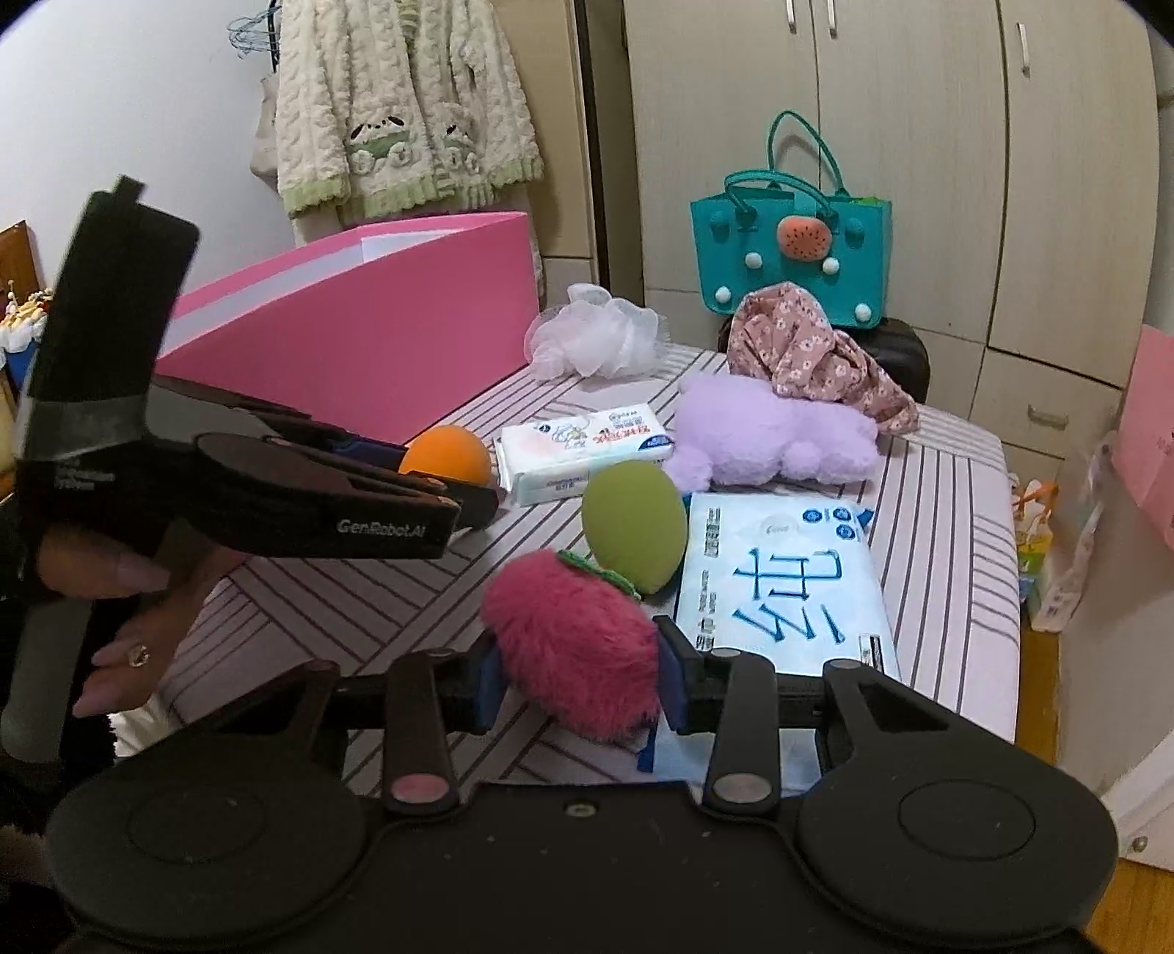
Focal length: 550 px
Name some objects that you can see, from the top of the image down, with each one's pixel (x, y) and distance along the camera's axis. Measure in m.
1. cream fluffy jacket: [385, 107]; 0.735 m
2. teal handbag: [767, 227]; 0.692 m
3. pink box: [381, 332]; 0.264 m
4. pink floral cloth: [781, 335]; 0.242 m
5. purple plush toy: [730, 429]; 0.235 m
6. white tissue packet: [538, 461]; 0.242 m
7. green oval object: [634, 517]; 0.193 m
8. blue white tissue pack: [790, 580]; 0.175 m

